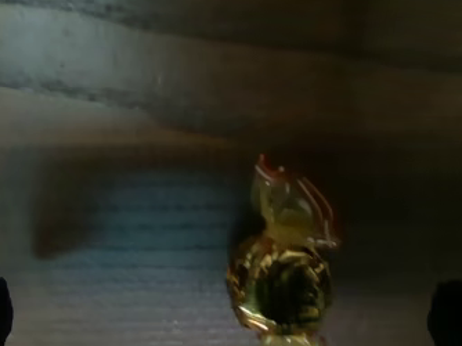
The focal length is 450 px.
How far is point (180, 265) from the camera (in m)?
0.108
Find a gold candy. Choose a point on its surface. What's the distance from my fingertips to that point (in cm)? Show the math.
Where the fingertips would meet: pixel (225, 280), depth: about 9.9 cm
Gold candy: pixel (277, 274), depth: about 9.6 cm
Ahead = object depth - fingertip depth = 9.6 - 9.9 = -0.3 cm
Right of the fingertips: about 1.1 cm
Down from the fingertips: about -0.2 cm
Straight-line distance = sqrt(ahead^2 + right^2 + down^2) = sqrt((-0.3)^2 + 1.1^2 + (-0.2)^2) = 1.2 cm
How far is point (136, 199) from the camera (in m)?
0.103
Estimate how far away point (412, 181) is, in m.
0.102
